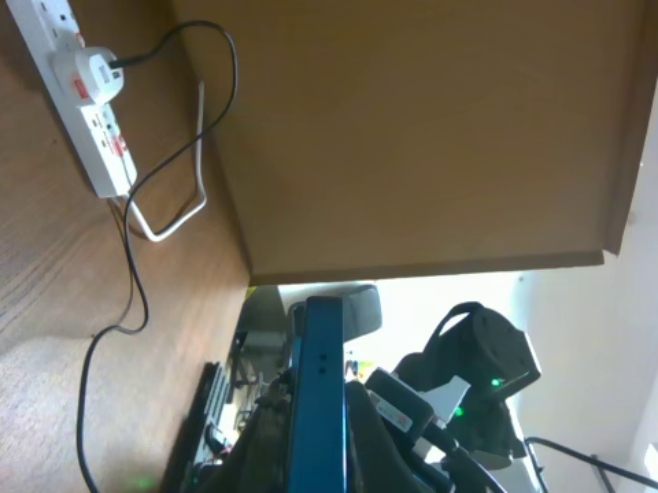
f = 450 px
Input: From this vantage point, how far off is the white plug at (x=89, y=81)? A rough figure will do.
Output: 42 cm
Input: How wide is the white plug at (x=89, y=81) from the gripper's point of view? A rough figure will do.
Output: 6 cm
